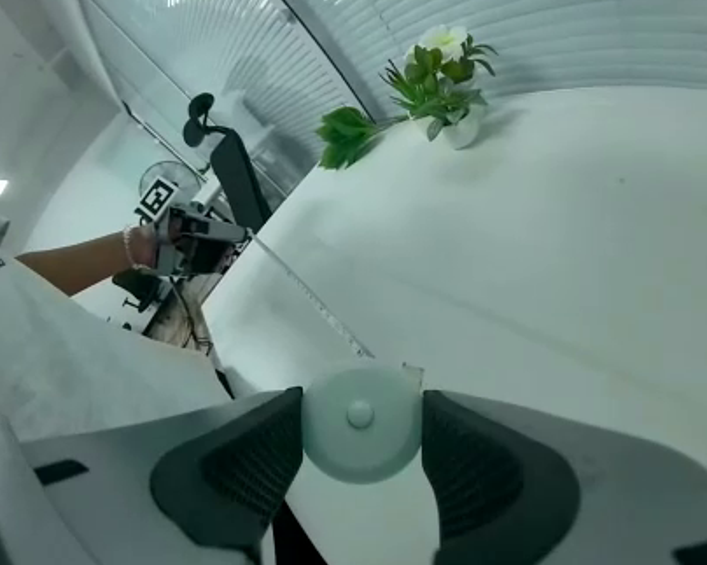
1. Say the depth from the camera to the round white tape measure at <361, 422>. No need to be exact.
About 4 inches.
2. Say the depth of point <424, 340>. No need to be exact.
About 9 inches.
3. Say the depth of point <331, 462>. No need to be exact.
About 4 inches.
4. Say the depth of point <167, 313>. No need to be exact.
About 143 inches.
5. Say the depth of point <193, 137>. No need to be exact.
About 40 inches.
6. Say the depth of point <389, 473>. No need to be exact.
About 3 inches.
